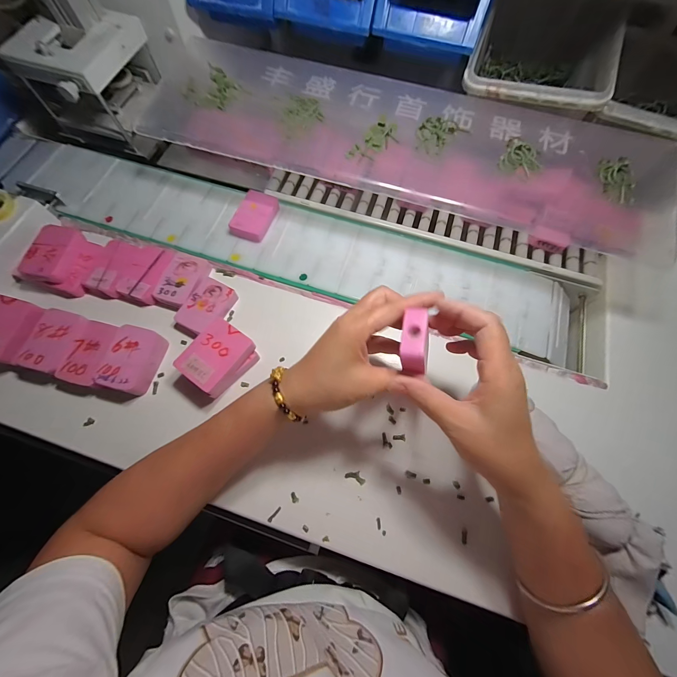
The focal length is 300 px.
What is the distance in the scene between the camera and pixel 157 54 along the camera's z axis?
446 mm

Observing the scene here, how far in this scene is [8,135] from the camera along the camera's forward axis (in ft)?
1.616

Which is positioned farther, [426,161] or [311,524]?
[426,161]

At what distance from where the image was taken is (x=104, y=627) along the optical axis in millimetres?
191

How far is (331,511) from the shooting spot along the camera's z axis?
312 mm

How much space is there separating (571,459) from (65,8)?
77.3cm

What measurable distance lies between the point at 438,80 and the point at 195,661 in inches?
32.75

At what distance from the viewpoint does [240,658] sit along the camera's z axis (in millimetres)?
197

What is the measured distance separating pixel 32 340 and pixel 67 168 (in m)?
0.292

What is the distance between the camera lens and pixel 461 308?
23.4 cm

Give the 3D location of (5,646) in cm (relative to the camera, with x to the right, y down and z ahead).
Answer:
(-18.1, 16.7, 16.5)

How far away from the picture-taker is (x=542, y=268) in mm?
414

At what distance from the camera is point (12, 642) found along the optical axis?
0.167 m

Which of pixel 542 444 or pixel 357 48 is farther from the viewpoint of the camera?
pixel 357 48

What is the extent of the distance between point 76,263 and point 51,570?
0.335 meters

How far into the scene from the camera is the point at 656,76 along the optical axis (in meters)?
0.419

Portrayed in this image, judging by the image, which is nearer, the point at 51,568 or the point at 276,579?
the point at 51,568

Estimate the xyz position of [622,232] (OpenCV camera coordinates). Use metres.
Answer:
(0.400, -0.149, 0.428)

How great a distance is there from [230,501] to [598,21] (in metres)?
0.760

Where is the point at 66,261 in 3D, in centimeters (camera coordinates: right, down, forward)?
(-33.7, -9.6, 37.7)

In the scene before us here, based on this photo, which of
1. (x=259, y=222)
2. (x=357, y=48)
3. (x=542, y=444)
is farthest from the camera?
(x=357, y=48)

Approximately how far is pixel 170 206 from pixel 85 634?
1.470 feet

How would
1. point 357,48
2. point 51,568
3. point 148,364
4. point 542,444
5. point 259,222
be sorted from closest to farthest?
1. point 51,568
2. point 542,444
3. point 148,364
4. point 259,222
5. point 357,48
